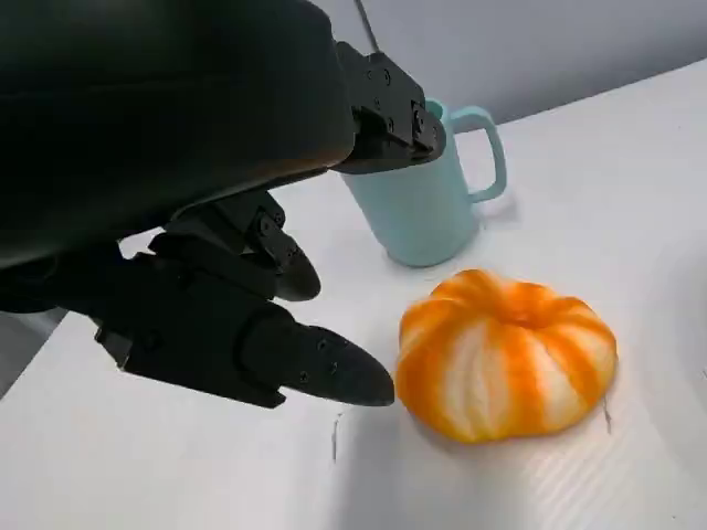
the bread near x=503, y=353 distance from viewpoint	19.8 cm.
estimated depth of the surface at x=414, y=67	43.7 cm.
spatial distance the surface at x=639, y=404 to the bread near x=503, y=353	6.8 cm.
